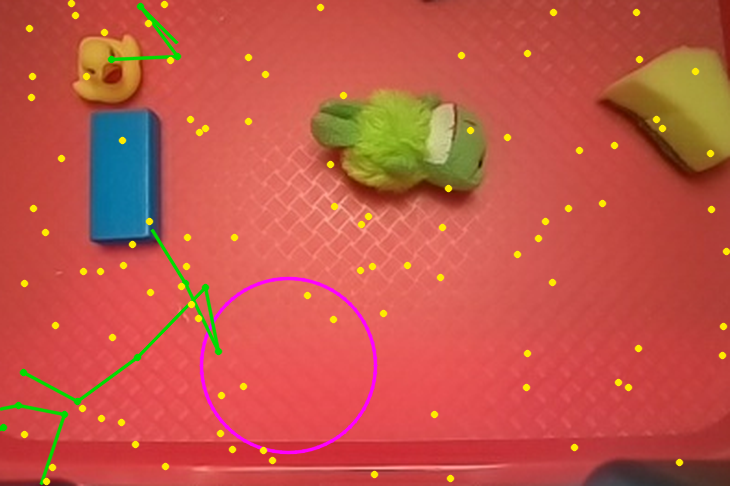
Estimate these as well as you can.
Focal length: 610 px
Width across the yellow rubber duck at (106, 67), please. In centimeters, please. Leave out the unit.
2.9
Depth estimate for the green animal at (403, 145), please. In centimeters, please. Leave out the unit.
25.6
